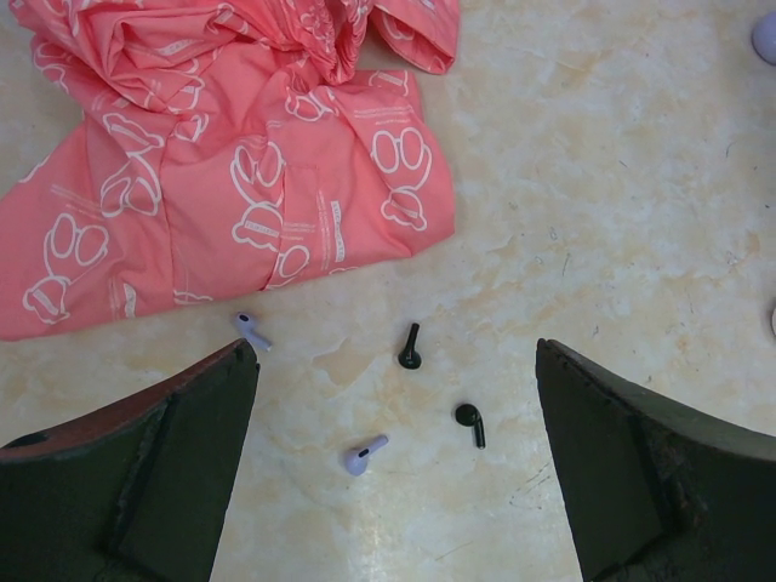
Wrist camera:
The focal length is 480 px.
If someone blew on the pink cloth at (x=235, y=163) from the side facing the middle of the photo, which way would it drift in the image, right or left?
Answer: left
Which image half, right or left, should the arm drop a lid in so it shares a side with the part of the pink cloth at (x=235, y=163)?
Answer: left
